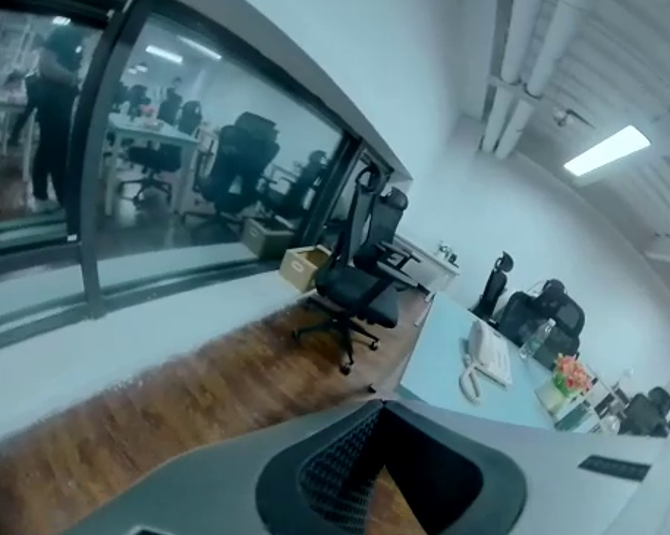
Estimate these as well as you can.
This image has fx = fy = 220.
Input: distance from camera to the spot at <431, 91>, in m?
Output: 1.572
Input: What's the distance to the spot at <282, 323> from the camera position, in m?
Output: 1.486
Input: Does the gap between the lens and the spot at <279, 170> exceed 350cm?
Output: No
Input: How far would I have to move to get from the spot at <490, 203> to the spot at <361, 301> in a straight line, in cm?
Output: 277.3
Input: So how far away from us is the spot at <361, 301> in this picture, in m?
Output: 1.188
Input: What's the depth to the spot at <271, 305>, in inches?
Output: 58.7
